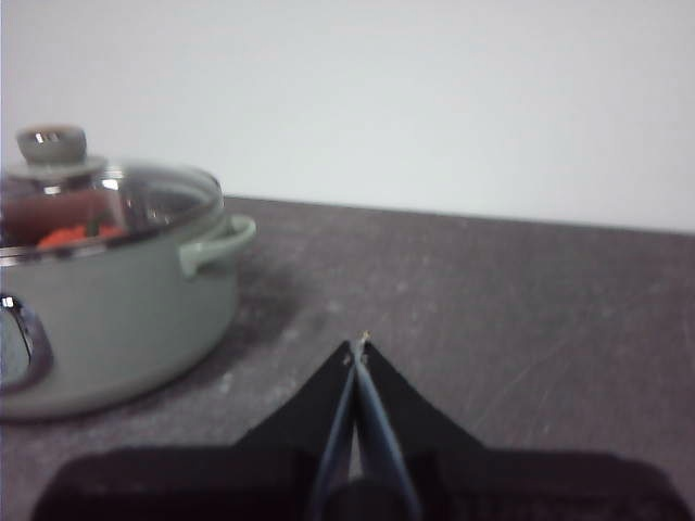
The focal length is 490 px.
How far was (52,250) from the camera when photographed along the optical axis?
297mm

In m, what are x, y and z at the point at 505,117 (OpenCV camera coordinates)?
(0.216, -0.205, 0.711)

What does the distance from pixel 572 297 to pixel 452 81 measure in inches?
14.12

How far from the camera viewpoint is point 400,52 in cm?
70.6

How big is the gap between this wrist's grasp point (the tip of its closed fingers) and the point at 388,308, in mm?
378

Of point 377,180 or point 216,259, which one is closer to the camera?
point 216,259

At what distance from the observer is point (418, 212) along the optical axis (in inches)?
31.20

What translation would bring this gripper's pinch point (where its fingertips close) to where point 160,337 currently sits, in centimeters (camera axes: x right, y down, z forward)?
(-14.0, 3.0, 21.7)

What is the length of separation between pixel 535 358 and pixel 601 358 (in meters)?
0.057

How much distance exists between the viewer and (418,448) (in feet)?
0.259

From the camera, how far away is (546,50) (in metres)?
0.662

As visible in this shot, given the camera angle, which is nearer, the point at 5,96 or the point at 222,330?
the point at 222,330

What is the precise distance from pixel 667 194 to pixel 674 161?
0.049 metres

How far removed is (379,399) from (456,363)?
1.126ft

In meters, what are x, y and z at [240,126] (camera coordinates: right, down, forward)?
(-0.191, -0.219, 0.811)

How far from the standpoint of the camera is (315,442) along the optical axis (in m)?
0.080

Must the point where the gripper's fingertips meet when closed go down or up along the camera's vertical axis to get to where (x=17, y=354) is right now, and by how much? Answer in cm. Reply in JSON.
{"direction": "down", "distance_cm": 3.3}

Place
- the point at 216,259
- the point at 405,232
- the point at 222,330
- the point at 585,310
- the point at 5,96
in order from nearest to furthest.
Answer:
the point at 216,259
the point at 222,330
the point at 585,310
the point at 405,232
the point at 5,96

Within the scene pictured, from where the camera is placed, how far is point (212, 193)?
41.3 cm

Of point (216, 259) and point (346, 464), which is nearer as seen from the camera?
point (346, 464)

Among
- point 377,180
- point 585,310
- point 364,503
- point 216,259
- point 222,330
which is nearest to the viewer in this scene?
point 364,503

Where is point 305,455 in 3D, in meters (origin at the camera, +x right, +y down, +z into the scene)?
(-0.007, 0.027, 0.067)

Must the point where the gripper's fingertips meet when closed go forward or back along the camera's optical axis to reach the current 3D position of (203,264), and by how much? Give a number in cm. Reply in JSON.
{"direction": "forward", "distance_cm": 23.1}

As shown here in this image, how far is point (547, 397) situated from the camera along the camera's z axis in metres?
0.383

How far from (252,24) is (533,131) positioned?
44.4 centimetres

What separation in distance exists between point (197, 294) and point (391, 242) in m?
0.349

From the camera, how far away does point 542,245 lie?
2.173 feet
